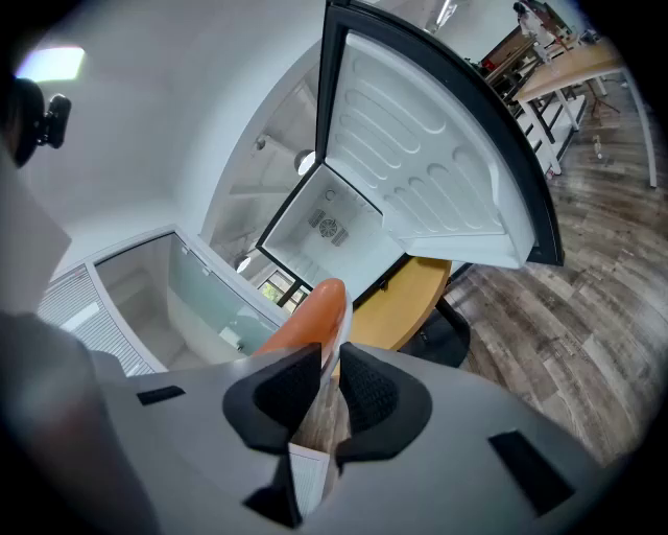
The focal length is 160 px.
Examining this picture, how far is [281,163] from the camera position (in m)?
3.496

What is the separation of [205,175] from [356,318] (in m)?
1.810

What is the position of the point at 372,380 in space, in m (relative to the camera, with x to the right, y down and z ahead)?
(0.021, 0.061, 0.071)

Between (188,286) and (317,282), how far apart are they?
73.30 inches

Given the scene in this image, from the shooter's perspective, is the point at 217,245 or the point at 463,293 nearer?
the point at 463,293

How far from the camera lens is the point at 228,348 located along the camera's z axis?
1810 mm

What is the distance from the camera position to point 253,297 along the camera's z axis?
1438 mm

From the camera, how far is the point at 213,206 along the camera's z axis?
4.411 ft

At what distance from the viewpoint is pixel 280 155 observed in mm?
3249

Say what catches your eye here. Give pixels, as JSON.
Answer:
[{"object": "sausage", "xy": [307, 319]}]

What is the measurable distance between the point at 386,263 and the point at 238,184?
3.595m

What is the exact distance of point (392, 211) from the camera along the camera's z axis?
42.1 centimetres

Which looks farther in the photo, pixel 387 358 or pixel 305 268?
pixel 305 268

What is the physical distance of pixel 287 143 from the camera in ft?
10.314

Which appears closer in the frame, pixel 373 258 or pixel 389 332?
pixel 389 332

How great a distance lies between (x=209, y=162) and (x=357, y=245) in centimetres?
159.8

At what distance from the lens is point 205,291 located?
1465mm

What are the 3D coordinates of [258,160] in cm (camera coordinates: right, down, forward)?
(-158.2, -221.8, 280.1)
